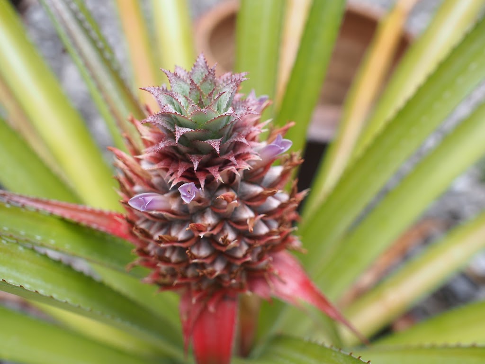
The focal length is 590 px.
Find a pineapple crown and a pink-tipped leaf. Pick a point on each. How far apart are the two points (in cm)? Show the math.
Pineapple crown: at (202, 109), depth ≈ 22.7 cm
Pink-tipped leaf: at (296, 287), depth ≈ 25.8 cm
Gap across the image ≈ 8.4 cm
Depth gap = 25.8 − 22.7 = 3.1 cm
Straight-line distance = √(gap across the image² + depth gap²) = √(8.4² + 3.1²) = 9.0 cm
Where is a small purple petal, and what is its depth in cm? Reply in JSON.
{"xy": [149, 202], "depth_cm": 23.3}
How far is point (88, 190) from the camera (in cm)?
34.0
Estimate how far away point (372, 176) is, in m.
0.309
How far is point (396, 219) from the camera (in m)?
0.323
